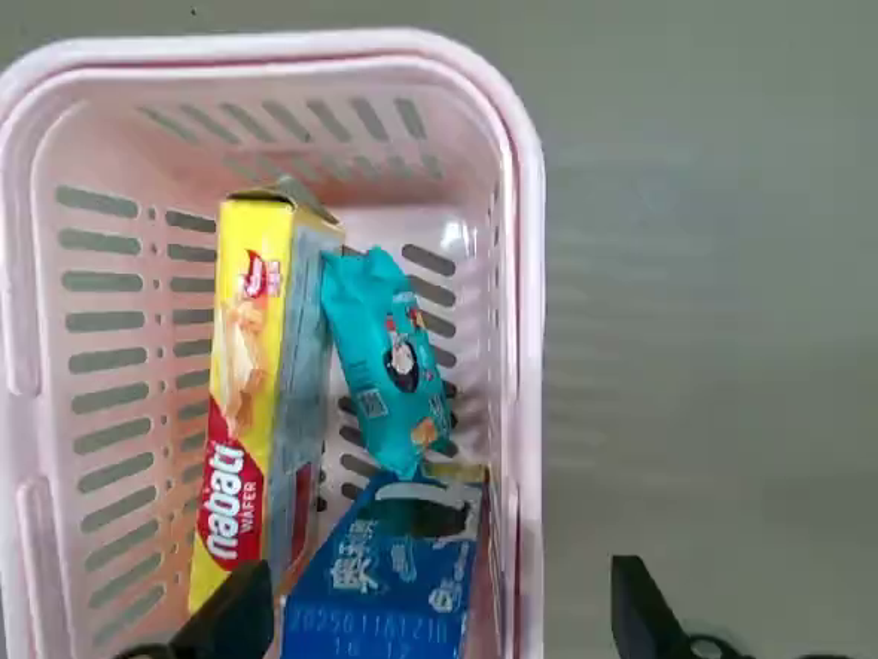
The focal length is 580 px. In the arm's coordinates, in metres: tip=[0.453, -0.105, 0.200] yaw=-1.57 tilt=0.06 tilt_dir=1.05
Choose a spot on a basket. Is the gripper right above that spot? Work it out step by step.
Basket: pixel (127, 134)
Going straight down, the gripper lands at: (481, 421)
Error right in the picture: about -0.137 m
Error up in the picture: about 0.139 m
Picture right, in the arm's axes = (cos(yaw), sin(yaw)) = (cos(-1.57), sin(-1.57)) = (0.001, -1.000)
Picture up, in the arm's axes = (-sin(yaw), cos(yaw)) = (1.000, 0.001)
Move = error right * picture right + error up * picture up = -0.137 * (0.001, -1.000) + 0.139 * (1.000, 0.001) = (0.139, 0.137) m
Target = tip + move = (0.453, -0.105) + (0.139, 0.137) = (0.592, 0.032) m
Distance to move = sqrt(0.139^2 + 0.137^2) = 0.195 m
Lined up (within 0.02 m)? 0.195 >= 0.02, so no
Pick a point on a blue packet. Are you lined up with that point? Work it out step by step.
Blue packet: pixel (368, 301)
Going straight down, the gripper lands at: (481, 421)
Error right in the picture: about -0.056 m
Error up in the picture: about 0.072 m
Picture right, in the arm's axes = (cos(yaw), sin(yaw)) = (cos(-1.57), sin(-1.57)) = (0.001, -1.000)
Picture up, in the arm's axes = (-sin(yaw), cos(yaw)) = (1.000, 0.001)
Move = error right * picture right + error up * picture up = -0.056 * (0.001, -1.000) + 0.072 * (1.000, 0.001) = (0.072, 0.056) m
Target = tip + move = (0.453, -0.105) + (0.072, 0.056) = (0.525, -0.049) m
Distance to move = sqrt(0.072^2 + 0.056^2) = 0.091 m
Lined up (within 0.02 m)? 0.091 >= 0.02, so no
